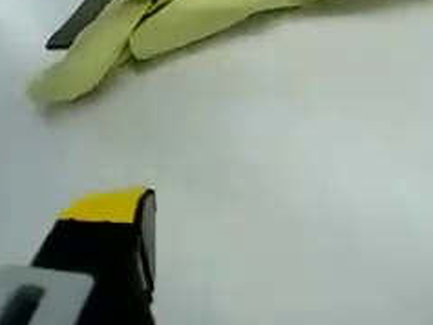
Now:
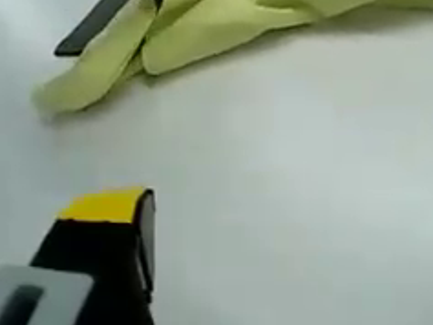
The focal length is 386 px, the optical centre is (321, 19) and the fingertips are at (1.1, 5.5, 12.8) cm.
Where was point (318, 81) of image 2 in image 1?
[305, 62]
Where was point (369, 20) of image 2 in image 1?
[354, 2]
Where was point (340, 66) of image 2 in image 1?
[326, 48]
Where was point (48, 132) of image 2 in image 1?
[42, 123]
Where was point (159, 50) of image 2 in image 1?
[147, 35]
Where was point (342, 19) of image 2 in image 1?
[327, 1]
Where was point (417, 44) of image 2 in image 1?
[403, 26]
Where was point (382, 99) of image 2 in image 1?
[368, 79]
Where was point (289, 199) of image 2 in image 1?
[279, 183]
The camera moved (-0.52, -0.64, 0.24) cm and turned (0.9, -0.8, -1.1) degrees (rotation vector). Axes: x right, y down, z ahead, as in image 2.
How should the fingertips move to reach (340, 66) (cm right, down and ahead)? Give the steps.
Same point in image 1: (326, 48)
Lens distortion: small
With the camera's turn undone = (326, 48) rotated by (-0.9, 0.8, 1.1) degrees = (331, 54)
Parallax in y = 54 - 66 = -12 px
Pixels from centre = 54 - 19 = 35 px
Depth = (focal length * move down - pixels from centre * move ahead) / parallax = (386 * (-0.64) - 35 * 0.24) / (-12) = (-247.04 - 8.4) / (-12) = -255.44 / (-12) = 21.3 cm
Right of the camera = (x - centre x) * depth / focal length = (340 - 321) * 21.3 / 386 = 1.0 cm
Down from the camera = (y - centre y) * depth / focal length = (66 - 19) * 21.3 / 386 = 2.6 cm
Offset = (right, down, depth) - fingertips = (1.0, 2.6, 21.3) - (1.1, 5.5, 12.8) = (-0.1, -2.9, 8.5) cm
Between the fingers? no
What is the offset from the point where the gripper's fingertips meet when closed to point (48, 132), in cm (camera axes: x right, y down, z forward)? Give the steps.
Same point in image 1: (42, 123)
Lens distortion: too large to triangulate
Depth by eye ≈ 23.4 cm
Right of the camera ≈ -21.1 cm
Down from the camera ≈ 8.7 cm
Offset = (right, down, depth) - fingertips = (-21.1, 8.7, 23.4) - (1.1, 5.5, 12.8) = (-22.2, 3.2, 10.6) cm
Between the fingers? no
